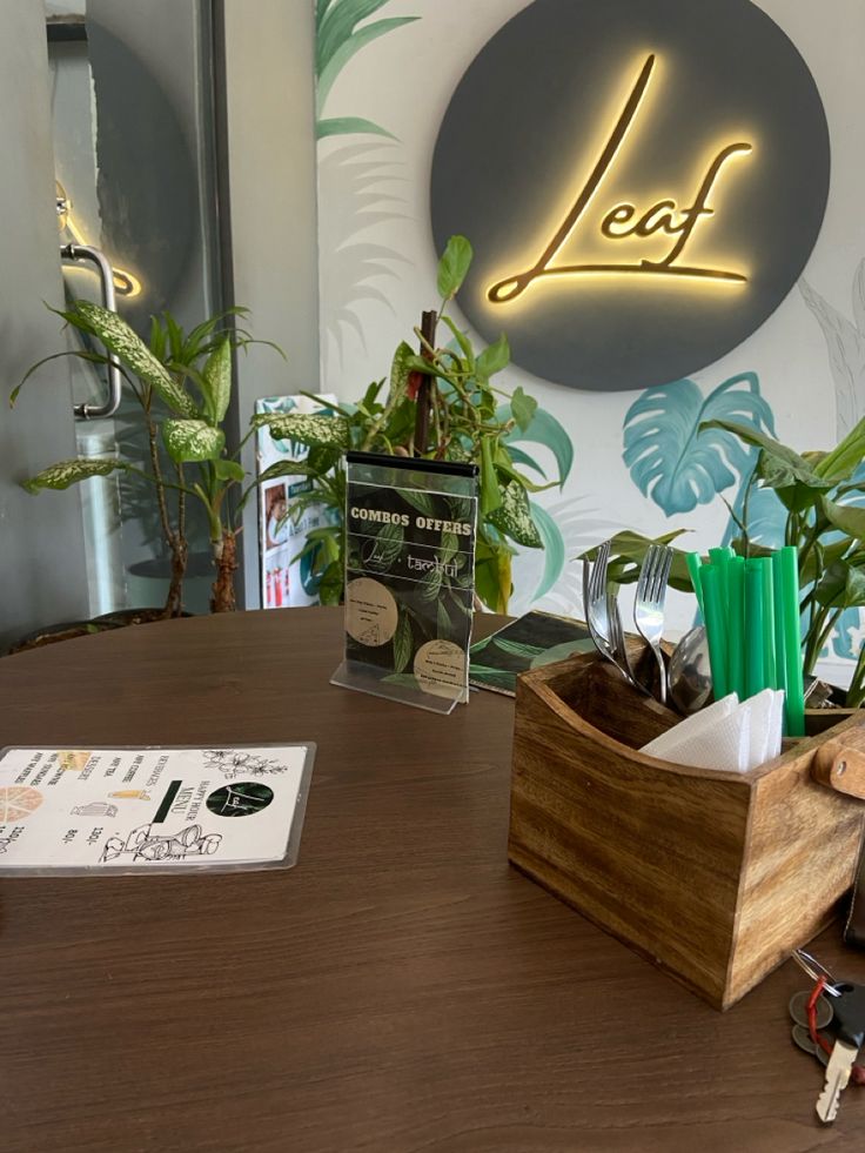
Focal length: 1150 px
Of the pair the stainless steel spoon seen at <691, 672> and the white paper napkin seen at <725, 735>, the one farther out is the stainless steel spoon.
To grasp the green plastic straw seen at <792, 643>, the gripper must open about 8mm.
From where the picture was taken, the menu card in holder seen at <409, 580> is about 981mm away.
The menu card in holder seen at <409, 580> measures 109mm across.
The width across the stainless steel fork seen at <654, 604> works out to 20mm.
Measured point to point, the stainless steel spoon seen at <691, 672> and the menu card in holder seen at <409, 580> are 305mm apart.
